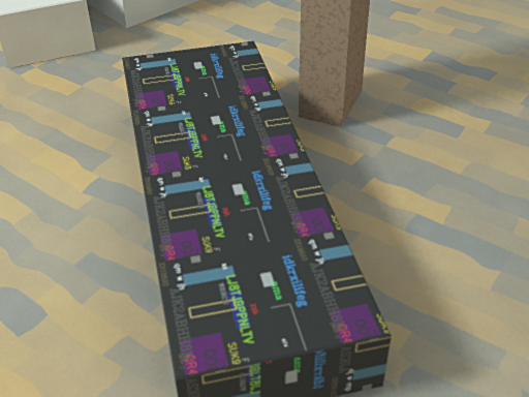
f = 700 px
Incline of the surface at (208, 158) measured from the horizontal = 0 deg
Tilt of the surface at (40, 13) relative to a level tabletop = 89 deg
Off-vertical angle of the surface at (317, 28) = 0 deg
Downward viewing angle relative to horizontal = 41 deg
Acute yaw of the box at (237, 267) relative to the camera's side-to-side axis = 77 deg
